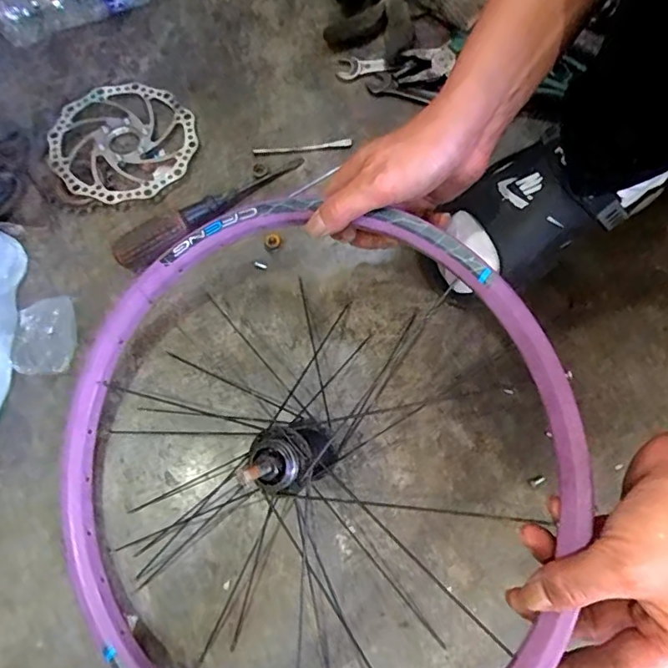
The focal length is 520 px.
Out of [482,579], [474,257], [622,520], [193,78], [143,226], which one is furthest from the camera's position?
[193,78]

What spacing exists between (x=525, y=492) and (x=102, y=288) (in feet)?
1.49

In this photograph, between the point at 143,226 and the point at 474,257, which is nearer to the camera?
the point at 474,257

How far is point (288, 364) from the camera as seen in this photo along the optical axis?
1.636 feet

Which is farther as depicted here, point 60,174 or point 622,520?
point 60,174

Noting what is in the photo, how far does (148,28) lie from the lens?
59.8 cm

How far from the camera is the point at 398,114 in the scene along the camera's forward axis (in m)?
0.56

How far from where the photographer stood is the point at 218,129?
570 mm

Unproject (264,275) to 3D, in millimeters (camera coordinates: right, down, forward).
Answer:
(-71, -60, 523)

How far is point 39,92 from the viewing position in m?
0.59

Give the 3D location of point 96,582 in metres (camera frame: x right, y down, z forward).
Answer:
(-0.198, 0.207, 0.429)

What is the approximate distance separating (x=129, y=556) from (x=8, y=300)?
27.5 cm

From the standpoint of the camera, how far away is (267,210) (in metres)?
0.41

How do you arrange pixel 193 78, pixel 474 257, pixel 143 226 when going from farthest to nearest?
pixel 193 78
pixel 143 226
pixel 474 257

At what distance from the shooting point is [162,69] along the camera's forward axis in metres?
0.59

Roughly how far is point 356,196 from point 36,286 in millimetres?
359

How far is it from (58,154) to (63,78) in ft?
0.36

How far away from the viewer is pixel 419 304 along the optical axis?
1.680 feet

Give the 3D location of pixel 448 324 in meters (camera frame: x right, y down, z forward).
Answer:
(0.112, -0.009, 0.503)

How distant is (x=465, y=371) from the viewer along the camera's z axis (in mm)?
492

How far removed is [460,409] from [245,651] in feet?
0.92

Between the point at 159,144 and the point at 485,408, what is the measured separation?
0.43m

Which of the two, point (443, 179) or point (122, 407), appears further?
point (122, 407)
